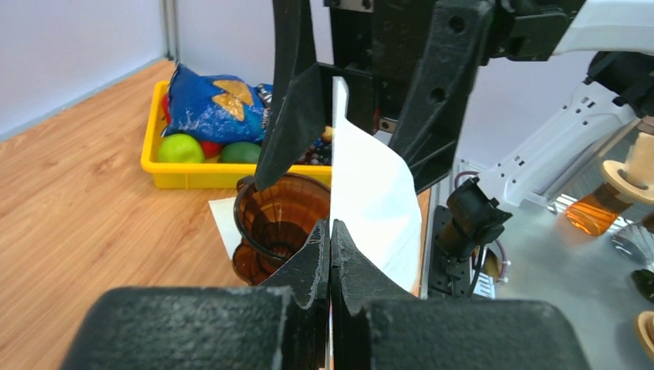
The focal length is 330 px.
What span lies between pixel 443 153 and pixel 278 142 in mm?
101

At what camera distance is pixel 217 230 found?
515 mm

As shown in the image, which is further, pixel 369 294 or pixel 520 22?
pixel 520 22

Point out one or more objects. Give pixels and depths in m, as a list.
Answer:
- filter (370,193): 0.164 m
- dripper (281,204): 0.350 m

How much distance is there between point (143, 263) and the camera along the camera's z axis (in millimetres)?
447

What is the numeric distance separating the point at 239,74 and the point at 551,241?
2.727 feet

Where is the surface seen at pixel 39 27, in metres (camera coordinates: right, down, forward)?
(-0.480, -0.263, 0.541)

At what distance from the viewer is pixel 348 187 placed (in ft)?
0.518

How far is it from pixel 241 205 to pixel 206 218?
0.253 metres

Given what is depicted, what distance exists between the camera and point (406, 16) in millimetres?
170

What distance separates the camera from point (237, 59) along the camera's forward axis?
2.747 ft

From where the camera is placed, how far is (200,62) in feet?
2.858

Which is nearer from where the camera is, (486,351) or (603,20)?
(486,351)

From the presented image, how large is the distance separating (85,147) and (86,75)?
7.69 inches

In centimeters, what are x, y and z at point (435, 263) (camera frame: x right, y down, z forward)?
(17.5, 12.9, 57.1)

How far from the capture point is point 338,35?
0.210 meters

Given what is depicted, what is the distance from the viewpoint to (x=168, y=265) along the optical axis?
0.455 meters
